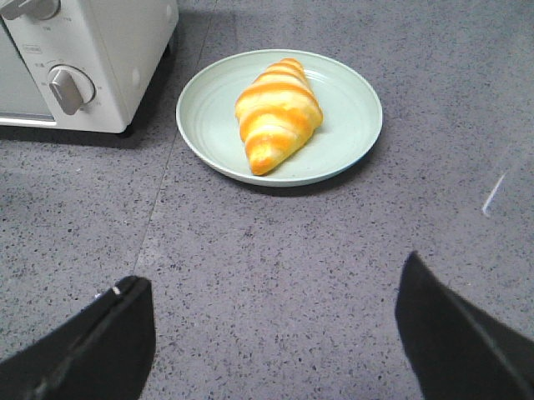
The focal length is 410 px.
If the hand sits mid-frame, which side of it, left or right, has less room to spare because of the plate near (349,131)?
Right
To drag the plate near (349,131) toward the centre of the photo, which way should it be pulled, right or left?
Left
